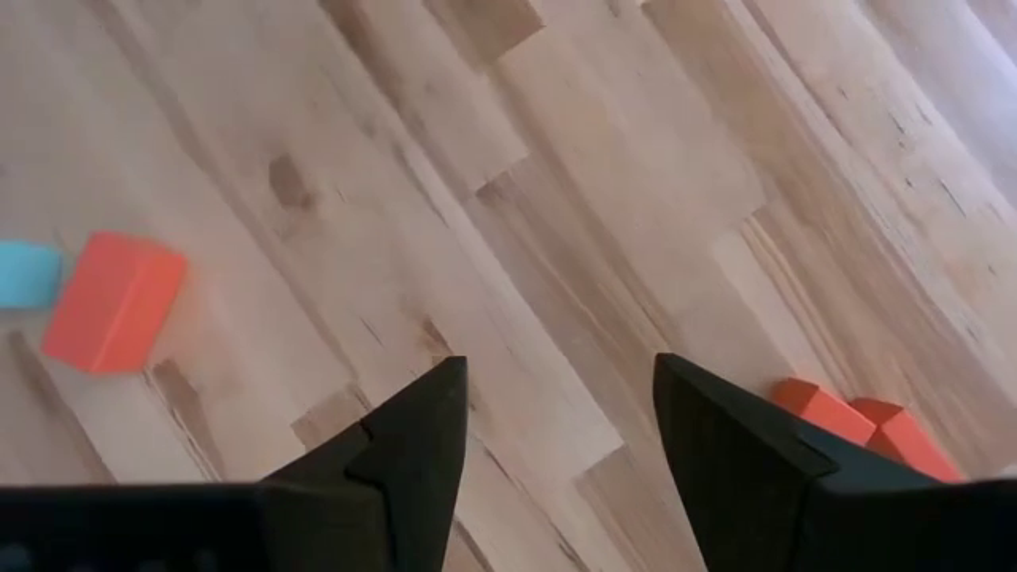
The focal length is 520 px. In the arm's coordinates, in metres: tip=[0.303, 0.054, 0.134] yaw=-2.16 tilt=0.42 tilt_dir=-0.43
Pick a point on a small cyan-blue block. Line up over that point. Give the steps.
Small cyan-blue block: pixel (29, 261)
Spot straight below the gripper: (562, 342)
Error right in the image ≈ -0.257 m
Error up in the image ≈ 0.039 m
Image right, in the arm's axes = (cos(yaw), sin(yaw)) = (cos(-2.16), sin(-2.16)) = (-0.556, -0.831)
Image up, in the arm's axes = (-sin(yaw), cos(yaw)) = (0.831, -0.556)
Move = error right · image right + error up · image up = -0.257 · (-0.556, -0.831) + 0.039 · (0.831, -0.556) = (0.175, 0.192) m
New position = tip + move = (0.303, 0.054) + (0.175, 0.192) = (0.478, 0.246) m
Length of the move = √(0.175² + 0.192²) = 0.260 m
Lined up to begin with (within 0.02 m)? 0.260 ≥ 0.02, so no
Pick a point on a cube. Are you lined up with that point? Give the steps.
Cube: pixel (898, 439)
Spot straight below the gripper: (562, 342)
Error right in the image ≈ 0.145 m
Error up in the image ≈ -0.041 m
Image right, in the arm's axes = (cos(yaw), sin(yaw)) = (cos(-2.16), sin(-2.16)) = (-0.556, -0.831)
Image up, in the arm's axes = (-sin(yaw), cos(yaw)) = (0.831, -0.556)
Move = error right · image right + error up · image up = 0.145 · (-0.556, -0.831) + (-0.041) · (0.831, -0.556) = (-0.115, -0.098) m
New position = tip + move = (0.303, 0.054) + (-0.115, -0.098) = (0.188, -0.044) m
Length of the move = √((-0.115)² + (-0.098)²) = 0.151 m
Lined up (within 0.02 m)? 0.151 ≥ 0.02, so no
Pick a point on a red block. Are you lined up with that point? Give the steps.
Red block: pixel (121, 288)
Spot straight below the gripper: (562, 342)
Error right in the image ≈ -0.200 m
Error up in the image ≈ 0.025 m
Image right, in the arm's axes = (cos(yaw), sin(yaw)) = (cos(-2.16), sin(-2.16)) = (-0.556, -0.831)
Image up, in the arm's axes = (-sin(yaw), cos(yaw)) = (0.831, -0.556)
Move = error right · image right + error up · image up = -0.200 · (-0.556, -0.831) + 0.025 · (0.831, -0.556) = (0.132, 0.152) m
New position = tip + move = (0.303, 0.054) + (0.132, 0.152) = (0.435, 0.206) m
Length of the move = √(0.132² + 0.152²) = 0.201 m
Lined up (within 0.02 m)? 0.201 ≥ 0.02, so no
